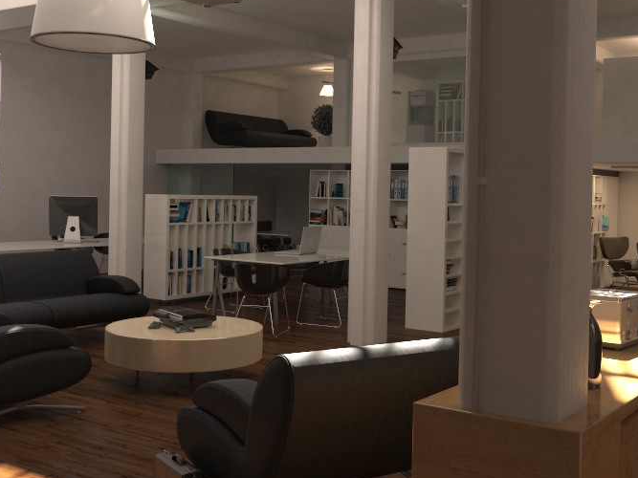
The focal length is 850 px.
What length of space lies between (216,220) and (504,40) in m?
12.6

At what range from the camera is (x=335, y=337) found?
1176 centimetres

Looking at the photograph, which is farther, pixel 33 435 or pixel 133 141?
pixel 133 141

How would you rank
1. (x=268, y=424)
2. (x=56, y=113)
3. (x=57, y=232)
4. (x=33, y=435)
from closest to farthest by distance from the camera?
(x=268, y=424) < (x=33, y=435) < (x=57, y=232) < (x=56, y=113)

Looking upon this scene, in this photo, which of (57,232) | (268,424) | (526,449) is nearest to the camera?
(526,449)

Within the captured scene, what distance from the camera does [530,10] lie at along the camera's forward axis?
313 cm

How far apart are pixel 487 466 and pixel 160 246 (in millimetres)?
11810

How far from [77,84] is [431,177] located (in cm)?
1013

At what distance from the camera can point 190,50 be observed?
2015 cm

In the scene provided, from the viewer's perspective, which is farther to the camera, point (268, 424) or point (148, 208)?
point (148, 208)

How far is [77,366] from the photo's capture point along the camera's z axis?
7529 millimetres

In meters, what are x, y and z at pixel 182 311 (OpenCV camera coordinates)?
(-1.42, 0.75, 8.93)

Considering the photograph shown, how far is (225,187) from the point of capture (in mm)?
20387

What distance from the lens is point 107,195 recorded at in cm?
2003

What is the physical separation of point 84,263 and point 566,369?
9637mm

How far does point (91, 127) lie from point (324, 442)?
16.1 meters

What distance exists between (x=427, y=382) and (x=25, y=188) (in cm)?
1504

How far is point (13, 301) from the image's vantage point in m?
10.9

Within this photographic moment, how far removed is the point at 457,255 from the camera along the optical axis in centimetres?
1272

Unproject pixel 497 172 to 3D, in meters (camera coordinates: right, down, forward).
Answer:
(0.69, -0.26, 3.23)

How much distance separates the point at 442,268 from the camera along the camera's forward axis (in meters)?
12.3

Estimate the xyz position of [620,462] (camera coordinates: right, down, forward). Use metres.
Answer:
(1.22, 0.90, 3.45)

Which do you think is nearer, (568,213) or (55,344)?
(568,213)
